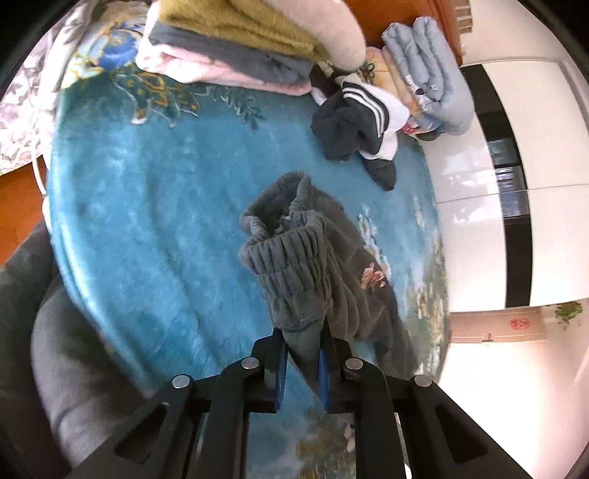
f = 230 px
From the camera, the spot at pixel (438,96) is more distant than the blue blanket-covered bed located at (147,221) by 15.0 in.
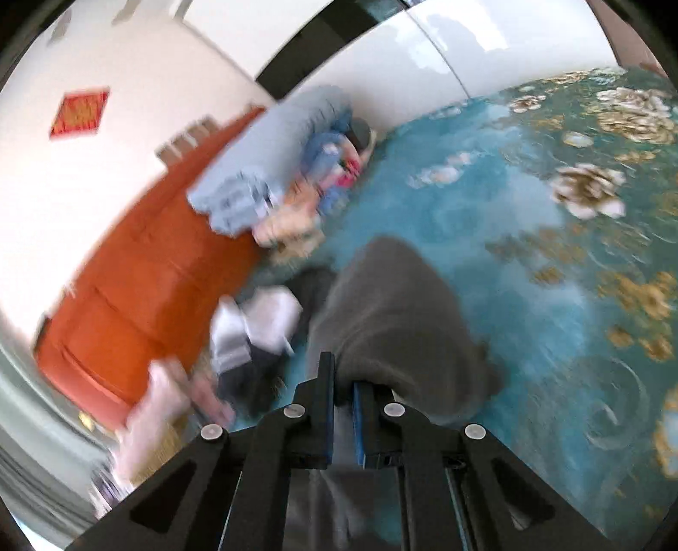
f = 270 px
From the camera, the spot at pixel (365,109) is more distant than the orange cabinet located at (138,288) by 22.0 in.
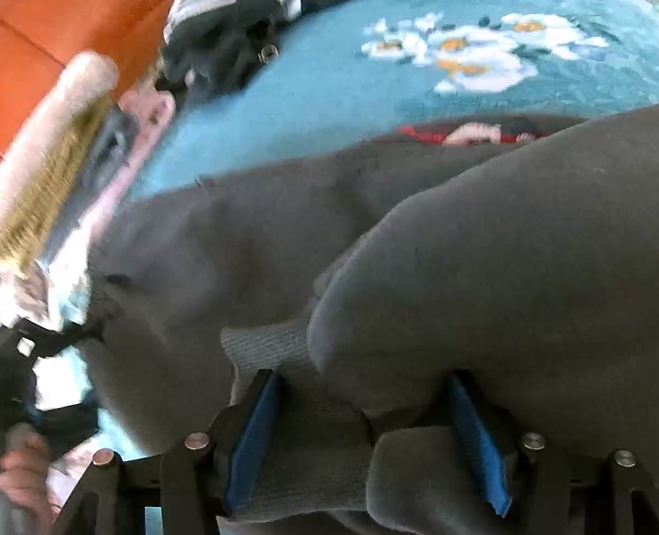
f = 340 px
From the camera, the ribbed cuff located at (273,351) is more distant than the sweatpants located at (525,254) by 1.3 in.
